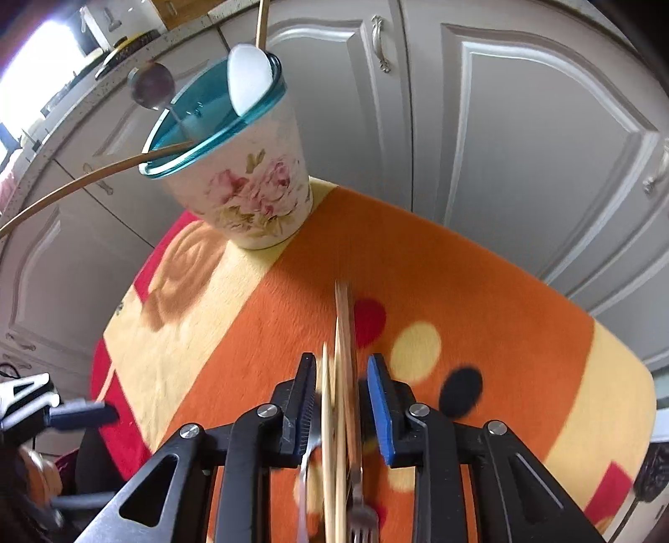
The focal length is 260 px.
From where the picture was taken, the spot at x=366, y=453 is about 13.9cm away.
From the camera's viewpoint, the closer of the spot at x=433, y=430 and the spot at x=246, y=308 is the spot at x=433, y=430.
Seen from the camera, of the spot at x=383, y=511 and the spot at x=287, y=313 the further one is the spot at x=287, y=313.
The distance from the camera to the spot at x=159, y=133 is 14.3cm.
Looking through the camera, the spot at x=315, y=227 is about 21.5cm away.
